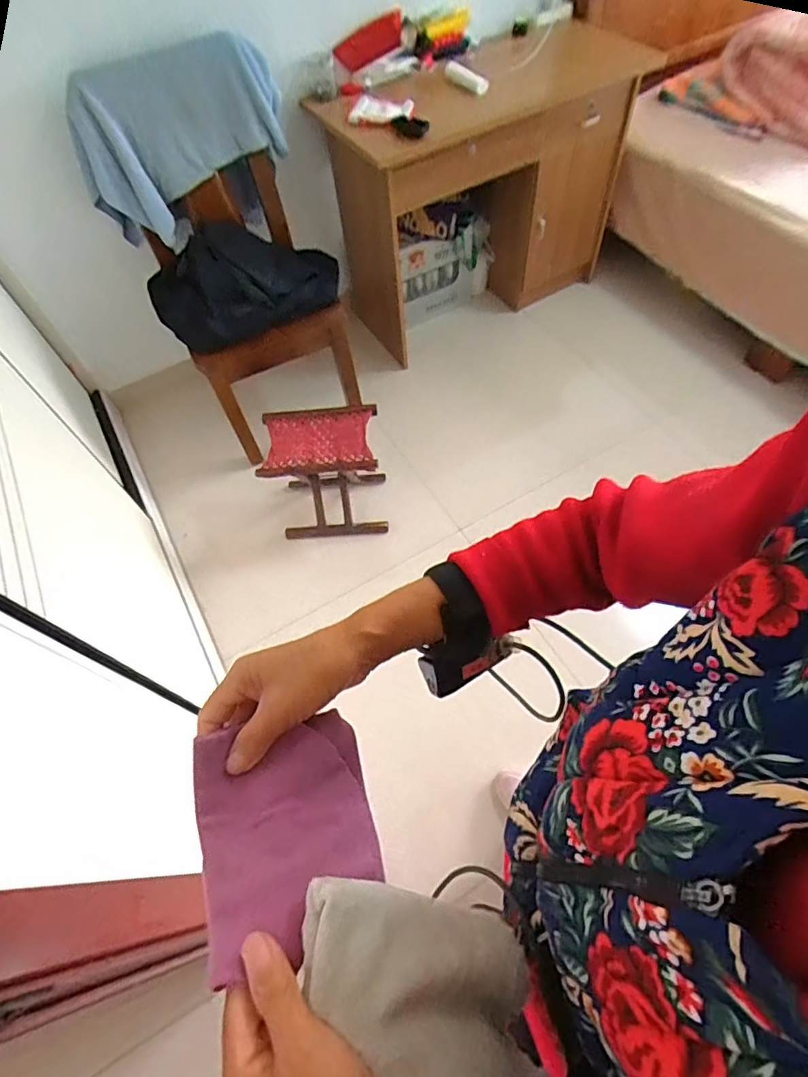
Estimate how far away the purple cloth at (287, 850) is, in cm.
35.0
